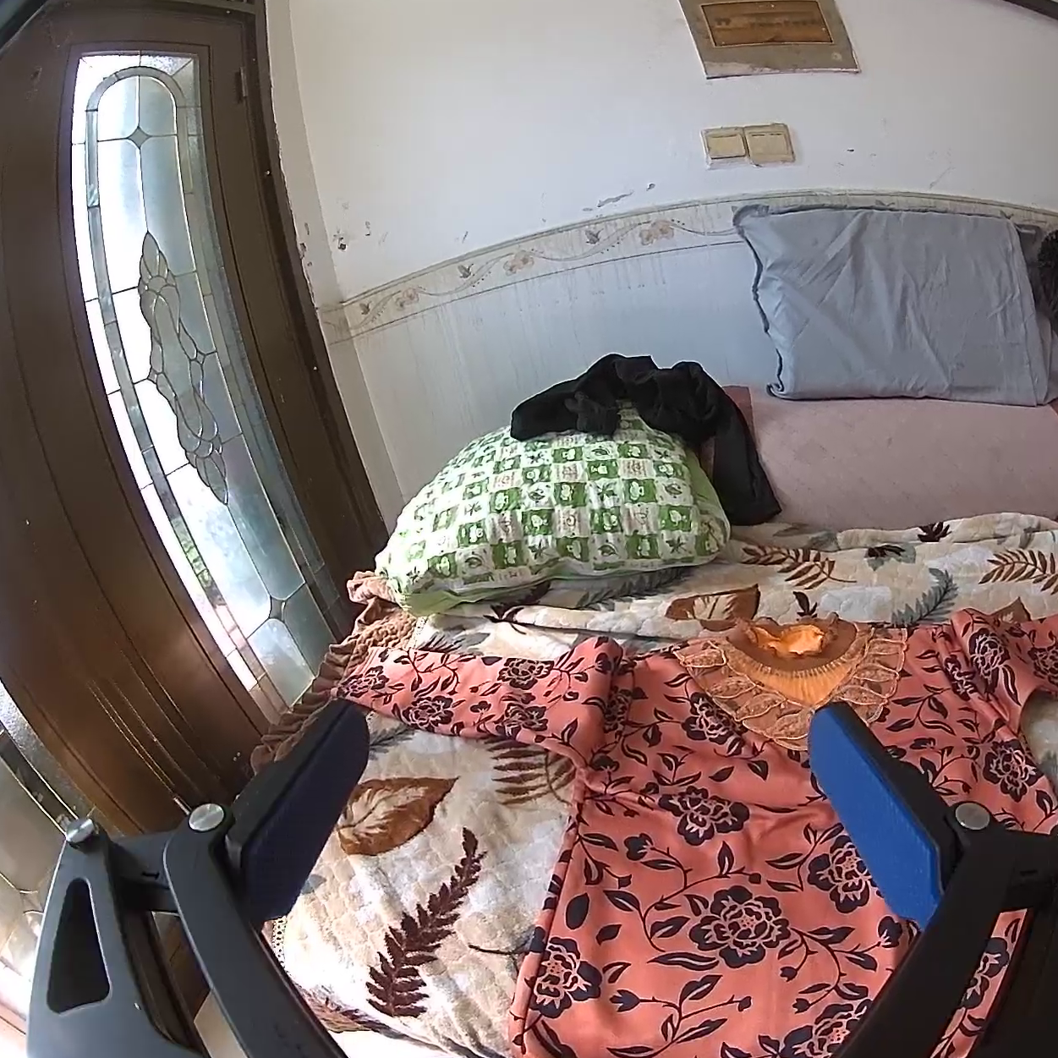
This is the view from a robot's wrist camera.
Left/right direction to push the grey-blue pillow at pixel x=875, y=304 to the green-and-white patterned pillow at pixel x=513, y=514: left.
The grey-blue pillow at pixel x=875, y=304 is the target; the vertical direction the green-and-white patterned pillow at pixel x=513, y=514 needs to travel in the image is up.
